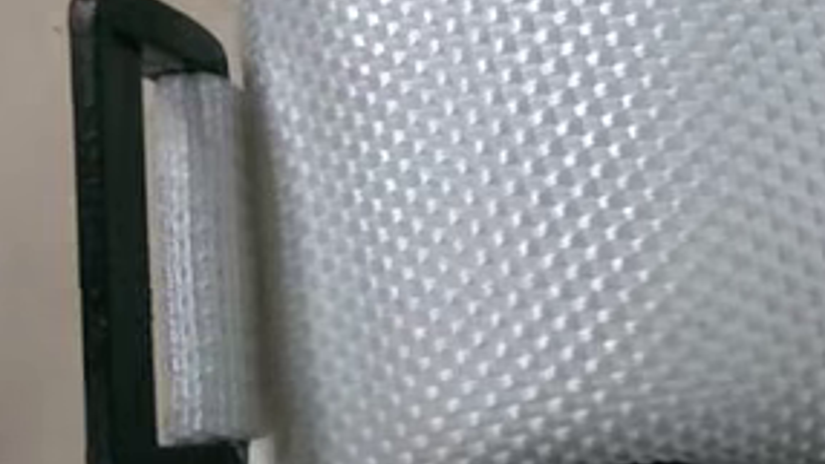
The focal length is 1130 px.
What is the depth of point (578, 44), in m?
0.074
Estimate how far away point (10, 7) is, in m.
0.121
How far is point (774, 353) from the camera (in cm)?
7.0
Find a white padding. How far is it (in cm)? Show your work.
Position in the image: (200, 246)
Opposite edges: (192, 77), (212, 437)
Size in the image = √((212 - 192)² + (437 - 77)²) = 361 px
Actual size ≈ 2.5 cm
Depth = focal length × actual size / size in the image = 1130 × 2.5 / 361 = 7.8 cm
